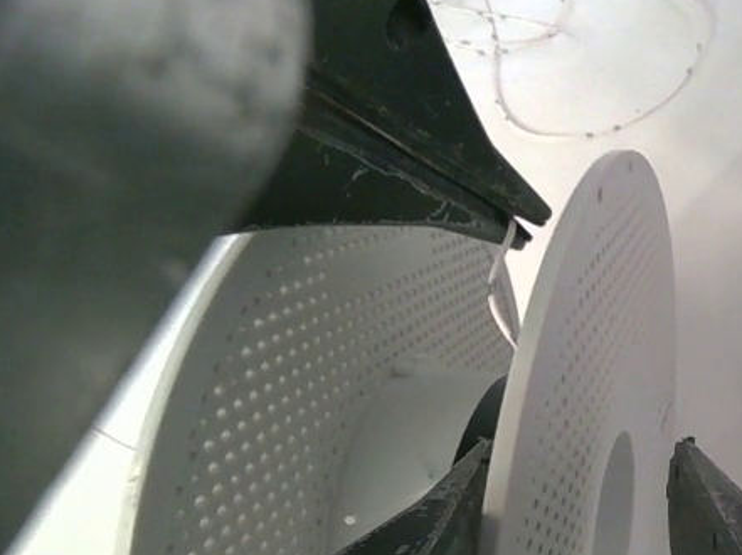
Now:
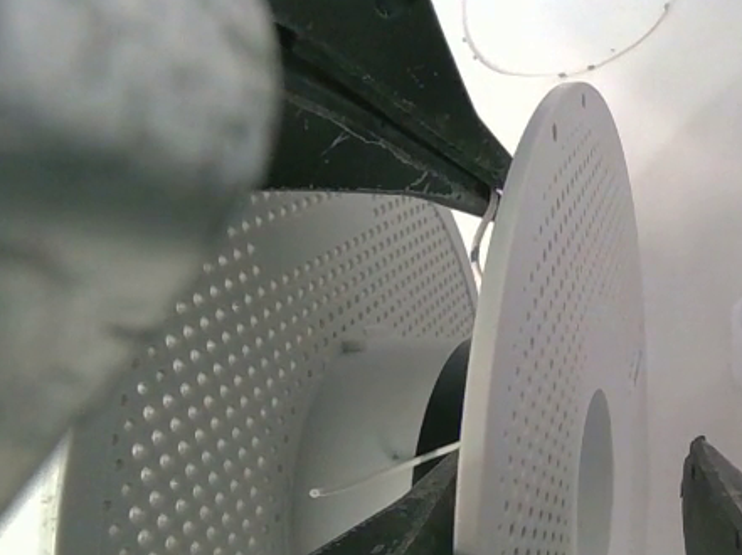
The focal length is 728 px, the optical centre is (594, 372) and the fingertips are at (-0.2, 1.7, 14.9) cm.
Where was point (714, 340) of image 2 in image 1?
[731, 389]
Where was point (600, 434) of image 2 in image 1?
[622, 475]
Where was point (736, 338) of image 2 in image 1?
out of view
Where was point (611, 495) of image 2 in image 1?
[628, 535]
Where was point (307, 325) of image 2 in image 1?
[362, 349]
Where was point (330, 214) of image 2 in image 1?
[393, 251]
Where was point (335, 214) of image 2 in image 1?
[398, 251]
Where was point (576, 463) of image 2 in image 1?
[595, 497]
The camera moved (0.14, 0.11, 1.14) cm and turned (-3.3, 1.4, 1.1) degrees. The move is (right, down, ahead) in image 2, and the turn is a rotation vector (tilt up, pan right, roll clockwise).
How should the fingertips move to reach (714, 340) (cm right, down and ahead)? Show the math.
In image 1: (731, 389)
Lens distortion: small
Corrected for the turn = (731, 389) rotated by (3.3, -1.4, -1.1) degrees = (713, 345)
Shift in y = 345 − 340 = 5 px, too small to triangulate
Depth by eye ≈ 29.8 cm
Right of the camera = (x − centre x) × depth ÷ focal length = (714 − 594) × 29.8 ÷ 728 = 4.9 cm
Down from the camera = (y − centre y) × depth ÷ focal length = (340 − 372) × 29.8 ÷ 728 = -1.3 cm
Offset = (right, down, depth) − fingertips = (4.9, -1.3, 29.8) − (-0.2, 1.7, 14.9) = (5.1, -3.0, 14.9) cm
Between the fingers? no
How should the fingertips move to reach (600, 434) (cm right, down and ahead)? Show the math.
In image 1: (622, 475)
Lens distortion: small
Corrected for the turn = (622, 475) rotated by (3.3, -1.4, -1.1) degrees = (606, 432)
Shift in x = 606 − 600 = 6 px, too small to triangulate
Depth by eye ≈ 15.6 cm
Right of the camera = (x − centre x) × depth ÷ focal length = (600 − 594) × 15.6 ÷ 728 = 0.1 cm
Down from the camera = (y − centre y) × depth ÷ focal length = (434 − 372) × 15.6 ÷ 728 = 1.3 cm
Offset = (right, down, depth) − fingertips = (0.1, 1.3, 15.6) − (-0.2, 1.7, 14.9) = (0.3, -0.4, 0.7) cm
Between the fingers? maybe
